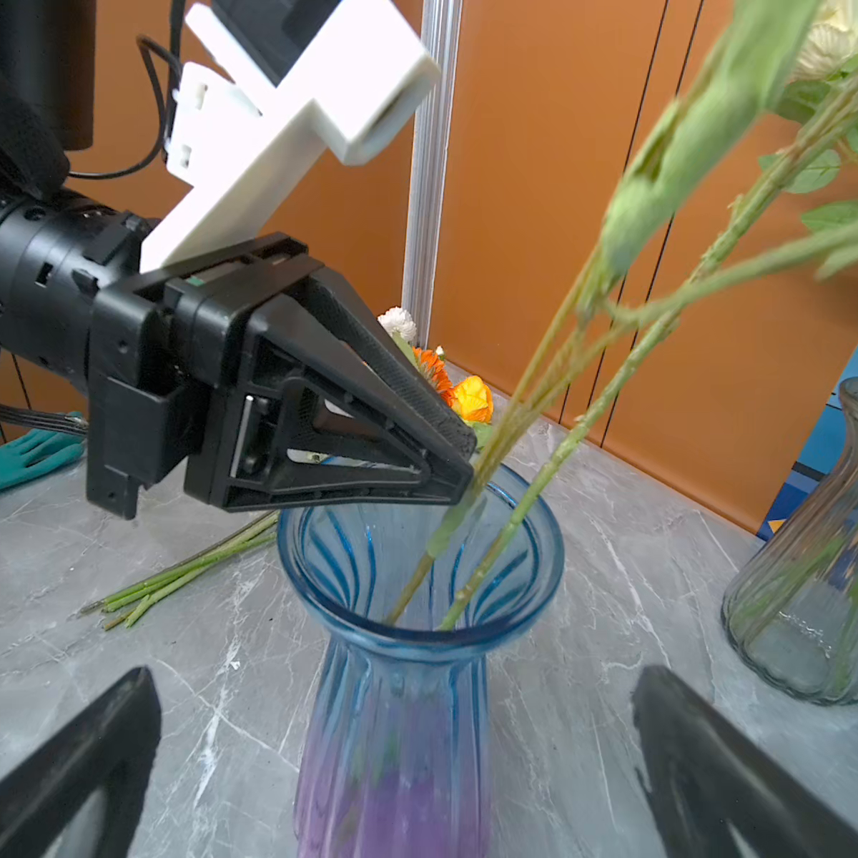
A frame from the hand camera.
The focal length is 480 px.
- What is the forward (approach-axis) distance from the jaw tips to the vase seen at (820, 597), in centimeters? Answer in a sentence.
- The approach depth from the fingertips to the vase seen at (820, 597) is about 20.1 cm.
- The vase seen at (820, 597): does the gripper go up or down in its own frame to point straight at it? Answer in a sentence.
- For pointing at the vase seen at (820, 597), the required vertical shift in gripper coordinates is down.
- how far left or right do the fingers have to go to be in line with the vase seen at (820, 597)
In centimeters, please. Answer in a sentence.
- Measured left/right from the fingertips, the vase seen at (820, 597) sits 30.8 cm right.
